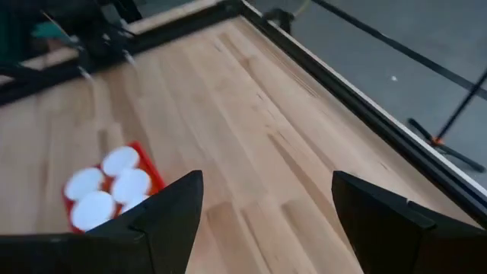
### State the distance between the gripper fingertips and the white cap at <93, 209>.
roughly 259 millimeters

### Sideways, where's the black frame rail at <452, 183> compared to the fingertips?
Just about 234 millimeters to the right.

### Would the hand remain short of the black frame rail at <452, 183> following a 320 millimeters forward move along its axis? Write 1 for yes and 0 for no.
0

